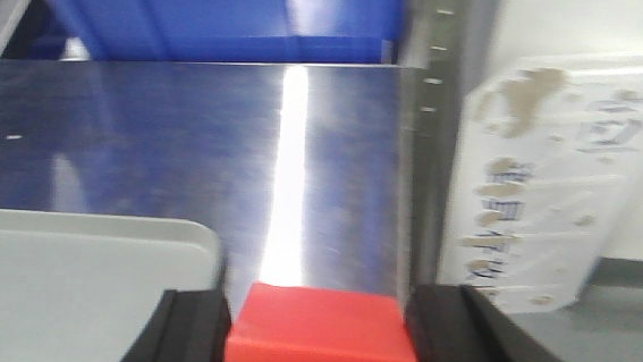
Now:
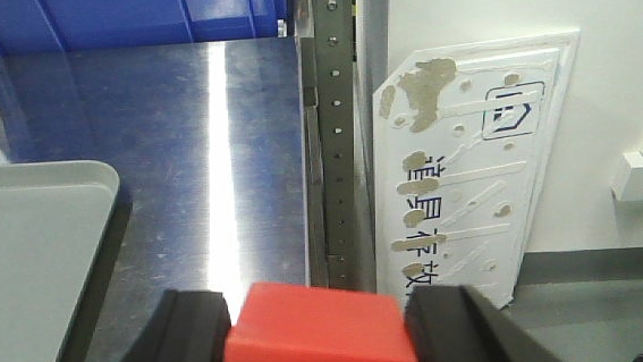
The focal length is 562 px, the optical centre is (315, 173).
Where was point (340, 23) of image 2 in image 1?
[451, 33]
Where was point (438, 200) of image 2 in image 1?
[517, 204]
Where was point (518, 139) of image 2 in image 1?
[618, 153]
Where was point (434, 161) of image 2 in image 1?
[521, 167]
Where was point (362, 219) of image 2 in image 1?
[433, 207]
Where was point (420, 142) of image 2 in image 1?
[509, 148]
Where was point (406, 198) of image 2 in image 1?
[483, 199]
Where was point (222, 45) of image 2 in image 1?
[328, 72]
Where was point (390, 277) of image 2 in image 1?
[453, 269]
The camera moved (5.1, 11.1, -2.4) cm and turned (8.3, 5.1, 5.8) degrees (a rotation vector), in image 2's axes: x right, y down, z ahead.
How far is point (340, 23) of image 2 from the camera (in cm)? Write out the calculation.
In image 1: (451, 33)
Lens distortion: small
Without the rotation = (451, 33) rotated by (-8.3, -5.1, -5.8) degrees = (386, 109)
Parallax in y = 109 - 23 = 86 px
Pixels from centre = 109 - 173 = -64 px
Depth = (focal length * move down - pixels from centre * move ahead) / parallax = (562 * 11.1 - (-64) * (-2.4)) / 86 = (6238.2 - 153.6) / 86 = 6084.6 / 86 = 70.8 cm
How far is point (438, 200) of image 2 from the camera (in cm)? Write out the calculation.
In image 1: (517, 204)
Lens distortion: small
Without the rotation = (517, 204) rotated by (-8.3, -5.1, -5.8) degrees = (471, 267)
Parallax in y = 267 - 200 = 67 px
Pixels from centre = 267 - 173 = 94 px
Depth = (focal length * move down - pixels from centre * move ahead) / parallax = (562 * 11.1 - 94 * (-2.4)) / 67 = (6238.2 - (-225.6)) / 67 = 6463.8 / 67 = 96.5 cm
